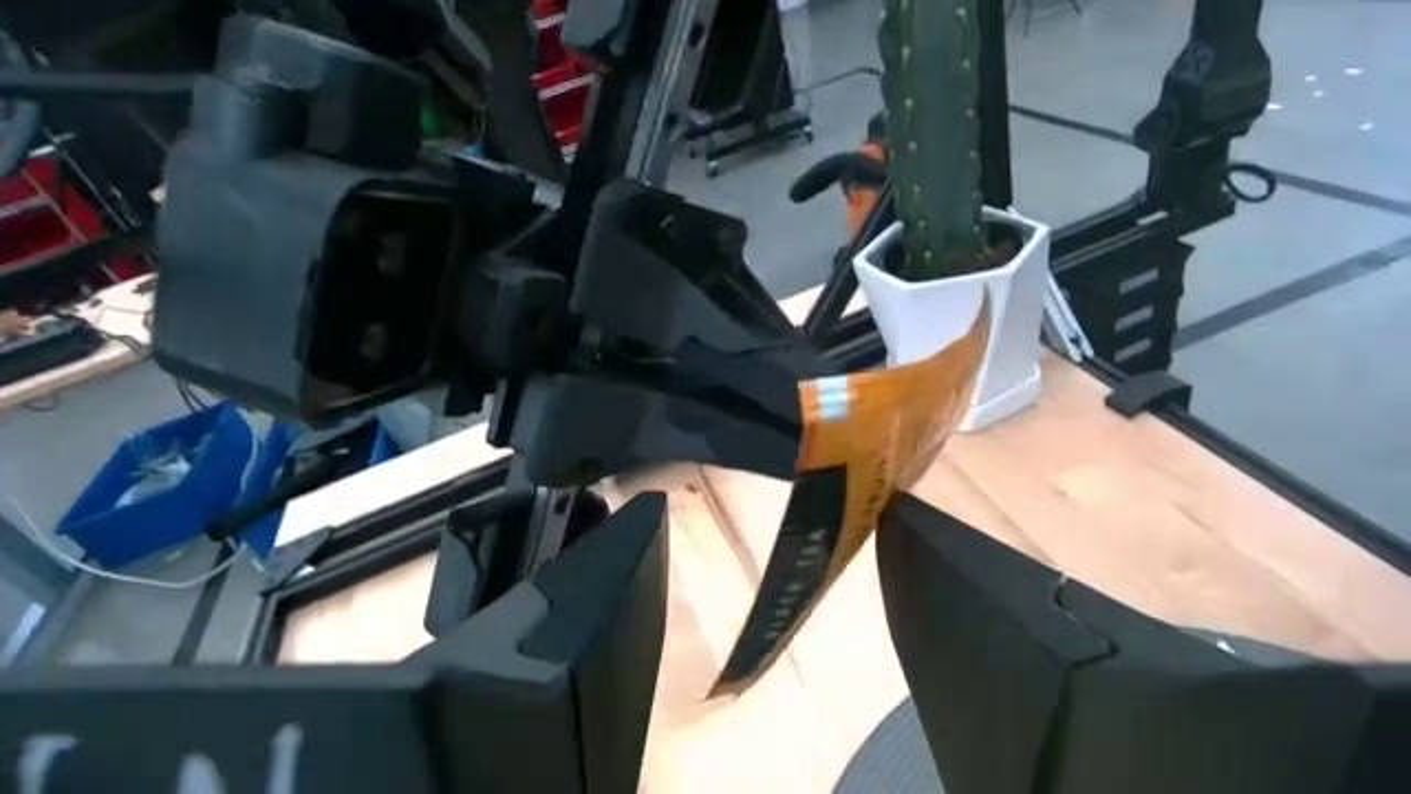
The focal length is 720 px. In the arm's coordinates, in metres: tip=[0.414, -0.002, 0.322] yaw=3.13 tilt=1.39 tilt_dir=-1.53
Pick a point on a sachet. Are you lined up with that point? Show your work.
Sachet: pixel (882, 420)
Spot straight below the gripper: below the picture
Error right in the picture ≈ 0.018 m
Error up in the picture ≈ -0.007 m (measured parallel to the ground, though from here the point appears above the landing spot)
Picture right, in the arm's axes = (cos(yaw), sin(yaw)) = (cos(3.13), sin(3.13)) = (-1.000, 0.012)
Picture up, in the arm's axes = (-sin(yaw), cos(yaw)) = (-0.012, -1.000)
Move = error right × picture right + error up × picture up = 0.018 × (-1.000, 0.012) + (-0.007) × (-0.012, -1.000) = (-0.018, 0.007) m
New position = tip + move = (0.414, -0.002) + (-0.018, 0.007) = (0.396, 0.005) m
Distance to move = √((-0.018)² + 0.007²) = 0.019 m
Lined up (within 0.02 m)? 0.019 < 0.02, so yes
